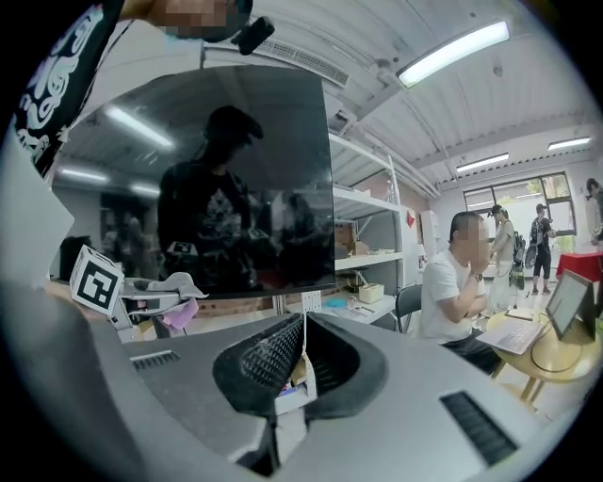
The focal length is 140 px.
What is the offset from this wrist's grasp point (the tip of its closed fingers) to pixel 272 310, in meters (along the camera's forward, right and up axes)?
(1.058, -0.285, -0.556)

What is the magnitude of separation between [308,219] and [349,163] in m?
1.19

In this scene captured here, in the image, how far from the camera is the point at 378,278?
1498mm

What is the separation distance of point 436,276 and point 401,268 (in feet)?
2.33

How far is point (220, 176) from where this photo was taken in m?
0.27

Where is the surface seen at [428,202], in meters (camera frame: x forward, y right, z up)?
(3.767, 4.055, 1.279)

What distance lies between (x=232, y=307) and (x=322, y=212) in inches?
47.43

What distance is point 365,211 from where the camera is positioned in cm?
134.5

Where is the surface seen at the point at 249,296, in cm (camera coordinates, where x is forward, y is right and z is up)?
(28.9, -12.5, -12.1)

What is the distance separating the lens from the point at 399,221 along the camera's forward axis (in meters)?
1.23

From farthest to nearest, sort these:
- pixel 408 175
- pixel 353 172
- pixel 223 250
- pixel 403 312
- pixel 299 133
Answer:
pixel 408 175 > pixel 353 172 > pixel 403 312 > pixel 299 133 > pixel 223 250

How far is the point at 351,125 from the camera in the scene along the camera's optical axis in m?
1.47

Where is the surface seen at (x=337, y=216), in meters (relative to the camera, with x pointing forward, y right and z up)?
(1.599, 0.367, 0.281)

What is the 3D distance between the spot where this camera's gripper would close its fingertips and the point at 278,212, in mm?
239

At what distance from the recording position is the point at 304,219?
0.32 meters

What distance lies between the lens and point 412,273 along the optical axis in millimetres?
1371

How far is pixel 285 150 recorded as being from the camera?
31.0 centimetres

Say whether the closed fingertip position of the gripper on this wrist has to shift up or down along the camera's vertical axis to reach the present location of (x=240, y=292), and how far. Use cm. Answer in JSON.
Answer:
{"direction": "down", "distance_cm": 5.8}

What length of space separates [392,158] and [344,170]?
5.306 feet

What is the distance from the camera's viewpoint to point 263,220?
29.8 centimetres

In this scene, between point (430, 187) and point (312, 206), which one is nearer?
point (312, 206)

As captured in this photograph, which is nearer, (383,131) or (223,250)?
(223,250)

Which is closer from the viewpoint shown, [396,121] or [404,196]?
[396,121]

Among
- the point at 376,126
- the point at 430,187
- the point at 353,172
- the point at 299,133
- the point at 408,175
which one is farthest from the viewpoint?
the point at 430,187

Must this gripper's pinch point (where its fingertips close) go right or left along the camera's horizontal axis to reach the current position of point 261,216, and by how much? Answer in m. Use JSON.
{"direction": "left", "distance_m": 0.089}

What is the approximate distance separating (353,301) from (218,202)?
47.62 inches

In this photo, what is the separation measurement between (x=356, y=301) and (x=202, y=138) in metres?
1.41
